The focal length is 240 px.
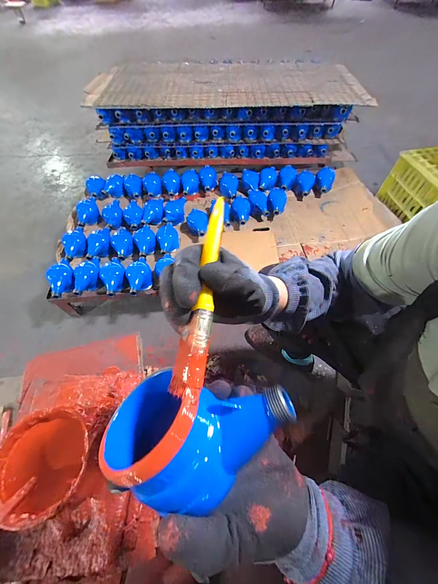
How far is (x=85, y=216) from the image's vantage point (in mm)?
1091

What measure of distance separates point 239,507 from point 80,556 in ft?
1.235

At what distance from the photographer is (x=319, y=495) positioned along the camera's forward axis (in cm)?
21.9

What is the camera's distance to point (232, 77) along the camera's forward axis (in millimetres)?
1370

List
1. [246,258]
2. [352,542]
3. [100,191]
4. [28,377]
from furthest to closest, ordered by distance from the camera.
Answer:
[100,191], [246,258], [28,377], [352,542]

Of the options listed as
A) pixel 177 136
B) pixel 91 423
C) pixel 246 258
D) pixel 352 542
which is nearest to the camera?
pixel 352 542

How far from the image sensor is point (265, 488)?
0.195 meters

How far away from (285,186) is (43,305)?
4.109 feet

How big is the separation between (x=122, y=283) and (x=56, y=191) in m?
1.203

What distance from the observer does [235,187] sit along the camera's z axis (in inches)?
46.03

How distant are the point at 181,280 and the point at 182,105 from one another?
131.6 centimetres

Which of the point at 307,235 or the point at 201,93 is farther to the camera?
the point at 201,93

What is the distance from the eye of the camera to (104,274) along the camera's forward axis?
842 millimetres

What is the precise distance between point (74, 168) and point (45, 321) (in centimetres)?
128.6

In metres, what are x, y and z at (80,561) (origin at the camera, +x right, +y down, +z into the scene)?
(-0.209, 0.406, 0.359)

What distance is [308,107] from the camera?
3.809 ft

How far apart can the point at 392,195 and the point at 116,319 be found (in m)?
1.365

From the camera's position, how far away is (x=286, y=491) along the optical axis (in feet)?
0.655

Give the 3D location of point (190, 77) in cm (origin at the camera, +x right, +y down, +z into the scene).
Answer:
(-16.4, -124.9, 138.4)

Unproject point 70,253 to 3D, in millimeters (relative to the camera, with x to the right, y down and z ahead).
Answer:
(-605, -157, 971)

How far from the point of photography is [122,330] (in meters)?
0.965

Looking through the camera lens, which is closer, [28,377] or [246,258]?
[28,377]
